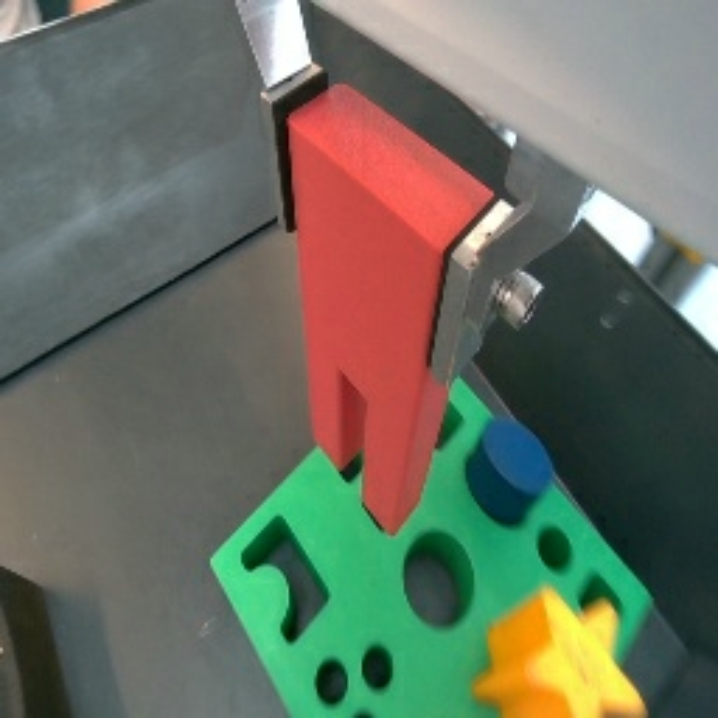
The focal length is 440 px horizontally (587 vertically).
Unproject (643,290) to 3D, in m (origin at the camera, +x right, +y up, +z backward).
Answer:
(0.211, 0.037, -0.312)

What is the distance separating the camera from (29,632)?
312 mm

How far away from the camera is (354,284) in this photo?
0.146 m

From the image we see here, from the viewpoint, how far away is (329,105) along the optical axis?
14.0 centimetres

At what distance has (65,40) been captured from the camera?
1.405 feet

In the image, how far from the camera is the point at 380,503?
215 mm

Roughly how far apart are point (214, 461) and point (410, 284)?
0.325 metres

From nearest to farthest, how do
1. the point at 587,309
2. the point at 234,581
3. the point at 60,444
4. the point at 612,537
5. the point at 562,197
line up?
the point at 562,197 → the point at 234,581 → the point at 587,309 → the point at 612,537 → the point at 60,444

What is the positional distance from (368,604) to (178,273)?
33.4cm

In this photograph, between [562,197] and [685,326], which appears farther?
[685,326]

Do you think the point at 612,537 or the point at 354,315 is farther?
the point at 612,537

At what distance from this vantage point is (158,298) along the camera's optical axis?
1.562ft

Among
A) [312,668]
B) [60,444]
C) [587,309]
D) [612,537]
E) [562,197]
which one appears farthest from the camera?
[60,444]

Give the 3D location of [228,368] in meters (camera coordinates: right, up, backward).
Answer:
(-0.124, -0.007, -0.443)

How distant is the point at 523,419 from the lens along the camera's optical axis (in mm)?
424

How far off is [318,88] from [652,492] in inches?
13.70

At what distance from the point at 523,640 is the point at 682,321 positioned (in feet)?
0.654

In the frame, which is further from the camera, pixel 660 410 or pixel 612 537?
pixel 612 537

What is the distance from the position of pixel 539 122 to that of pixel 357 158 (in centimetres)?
6.4

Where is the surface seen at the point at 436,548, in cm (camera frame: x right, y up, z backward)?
(7.0, -11.6, -35.8)

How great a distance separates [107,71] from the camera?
17.48 inches

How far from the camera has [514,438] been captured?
0.310 metres

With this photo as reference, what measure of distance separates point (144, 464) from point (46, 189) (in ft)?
0.752
